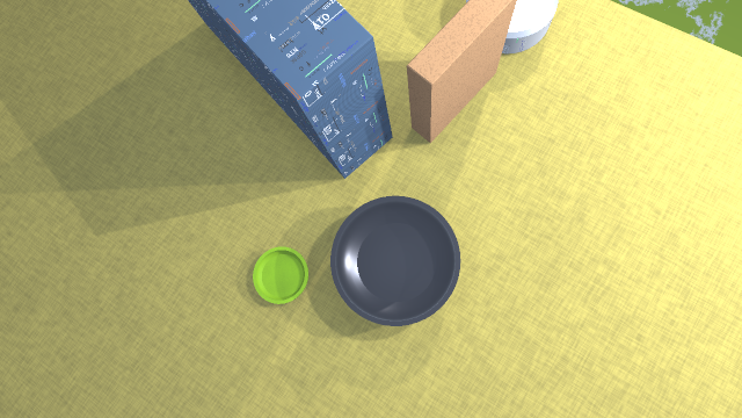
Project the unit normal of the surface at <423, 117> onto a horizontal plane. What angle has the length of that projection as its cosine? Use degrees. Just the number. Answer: 0
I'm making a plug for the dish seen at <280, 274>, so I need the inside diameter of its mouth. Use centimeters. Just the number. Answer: 5
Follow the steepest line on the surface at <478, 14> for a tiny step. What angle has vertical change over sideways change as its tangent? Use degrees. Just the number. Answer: 0
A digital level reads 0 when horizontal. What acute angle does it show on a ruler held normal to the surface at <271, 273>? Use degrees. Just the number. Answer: 90
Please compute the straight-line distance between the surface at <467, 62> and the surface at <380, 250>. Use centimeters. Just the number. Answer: 18
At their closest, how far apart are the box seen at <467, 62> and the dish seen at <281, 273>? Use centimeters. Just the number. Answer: 16
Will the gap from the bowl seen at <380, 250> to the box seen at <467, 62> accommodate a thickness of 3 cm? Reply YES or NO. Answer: YES
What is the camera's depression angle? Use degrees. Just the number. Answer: 76
